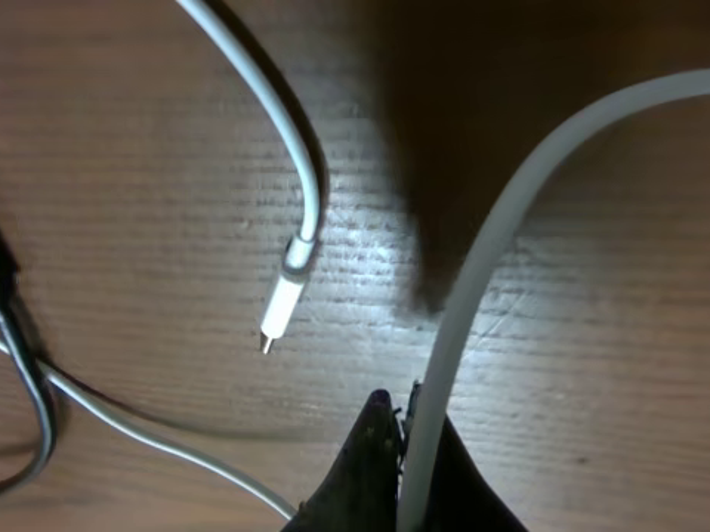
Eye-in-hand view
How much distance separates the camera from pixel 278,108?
8.7 cm
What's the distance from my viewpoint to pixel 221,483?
16.3 cm
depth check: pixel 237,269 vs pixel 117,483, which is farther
Pixel 117,483
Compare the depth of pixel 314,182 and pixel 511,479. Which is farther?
Pixel 511,479
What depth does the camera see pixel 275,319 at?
11.6 cm
